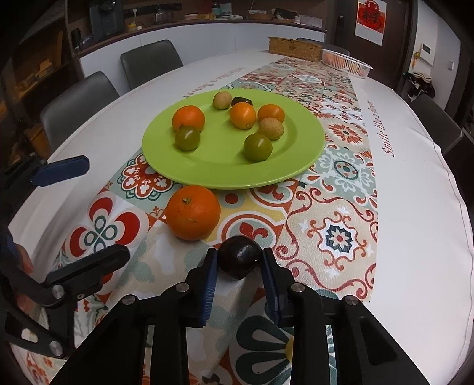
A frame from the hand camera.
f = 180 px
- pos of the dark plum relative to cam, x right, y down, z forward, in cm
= (0.0, 3.2, 10.6)
